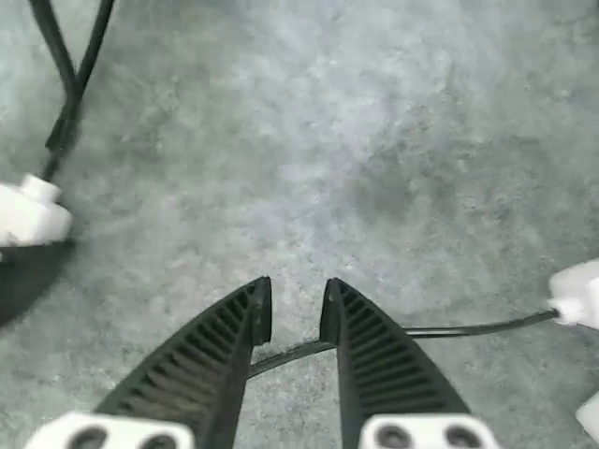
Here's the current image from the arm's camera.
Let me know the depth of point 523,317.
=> That's 18.3 cm.
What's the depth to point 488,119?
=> It's roughly 17.4 cm from the lens.
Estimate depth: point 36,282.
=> I'd estimate 16.5 cm.
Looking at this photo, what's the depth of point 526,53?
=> That's 17.1 cm.
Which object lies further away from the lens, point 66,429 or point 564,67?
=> That's point 564,67.
